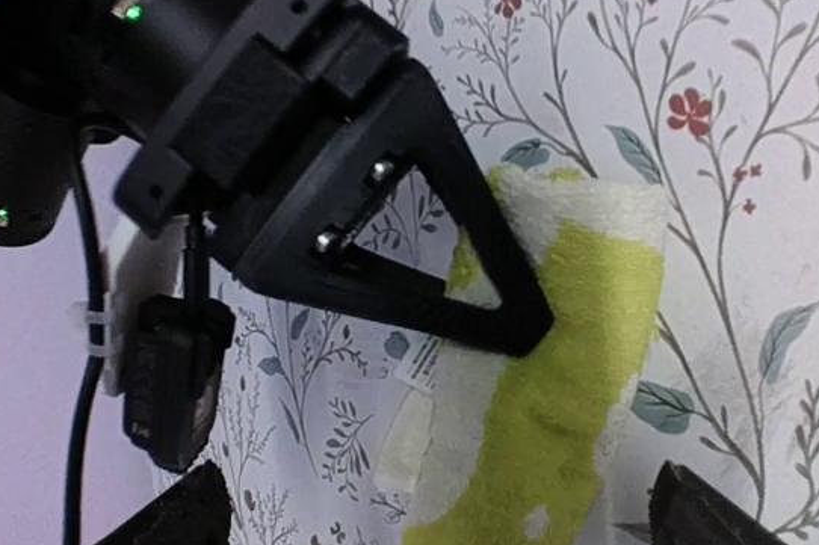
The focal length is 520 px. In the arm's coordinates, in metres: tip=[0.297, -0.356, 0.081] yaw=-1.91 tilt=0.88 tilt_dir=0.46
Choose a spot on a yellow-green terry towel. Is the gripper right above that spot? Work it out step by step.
Yellow-green terry towel: pixel (544, 464)
Where the gripper would land: (578, 434)
Gap right in the picture ≈ -0.011 m
Gap up in the picture ≈ -0.010 m
Picture right, in the arm's axes = (cos(yaw), sin(yaw)) = (cos(-1.91), sin(-1.91)) = (-0.333, -0.943)
Picture up, in the arm's axes = (-sin(yaw), cos(yaw)) = (0.943, -0.333)
Move = gap right × picture right + gap up × picture up = -0.011 × (-0.333, -0.943) + (-0.010) × (0.943, -0.333) = (-0.006, 0.014) m
Target = tip + move = (0.297, -0.356) + (-0.006, 0.014) = (0.291, -0.342) m
Length of the move = √((-0.006)² + 0.014²) = 0.015 m
Lined up (within 0.02 m)? 0.015 < 0.02, so yes
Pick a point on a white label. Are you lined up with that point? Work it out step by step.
White label: pixel (417, 367)
Where the gripper would land: (578, 434)
Gap right in the picture ≈ -0.079 m
Gap up in the picture ≈ 0.013 m
Picture right, in the arm's axes = (cos(yaw), sin(yaw)) = (cos(-1.91), sin(-1.91)) = (-0.333, -0.943)
Picture up, in the arm's axes = (-sin(yaw), cos(yaw)) = (0.943, -0.333)
Move = gap right × picture right + gap up × picture up = -0.079 × (-0.333, -0.943) + 0.013 × (0.943, -0.333) = (0.039, 0.070) m
Target = tip + move = (0.297, -0.356) + (0.039, 0.070) = (0.336, -0.286) m
Length of the move = √(0.039² + 0.070²) = 0.080 m
Lined up (within 0.02 m)? 0.080 ≥ 0.02, so no
